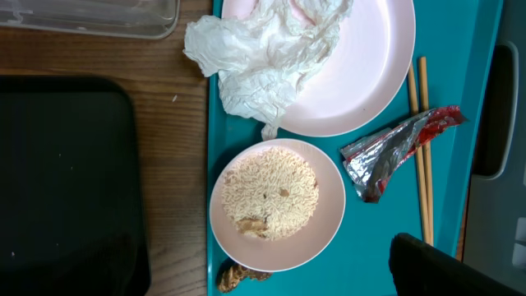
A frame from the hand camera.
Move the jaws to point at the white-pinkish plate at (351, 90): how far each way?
The planar move that aligns the end effector with the white-pinkish plate at (351, 90) is 8.9 cm to the right and 0.6 cm up.
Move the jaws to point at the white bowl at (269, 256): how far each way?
The planar move that aligns the end effector with the white bowl at (269, 256) is 0.6 cm to the right and 12.7 cm down.
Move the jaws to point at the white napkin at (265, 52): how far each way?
The planar move that aligns the end effector with the white napkin is 0.2 cm to the right and 4.5 cm up.
